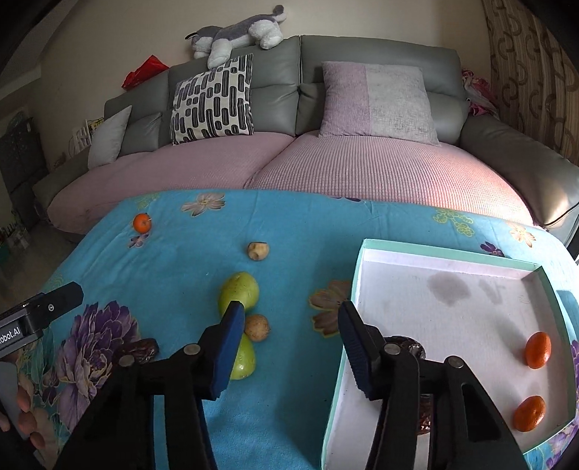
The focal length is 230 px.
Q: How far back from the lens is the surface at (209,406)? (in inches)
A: It's 5.4 inches away.
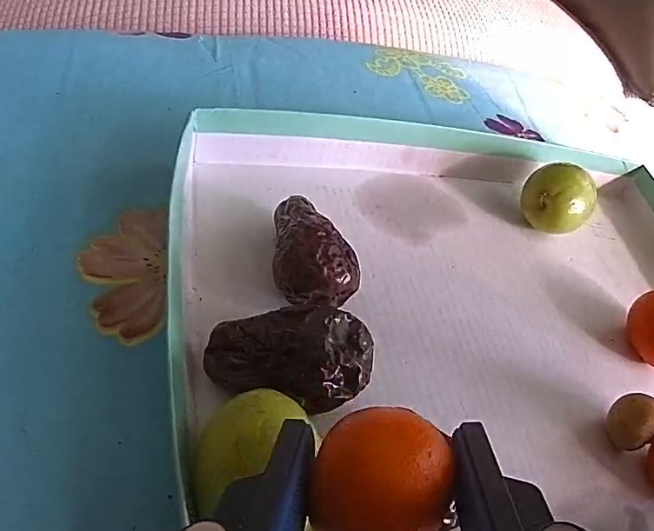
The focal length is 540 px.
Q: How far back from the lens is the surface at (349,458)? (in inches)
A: It's 3.8 inches away.
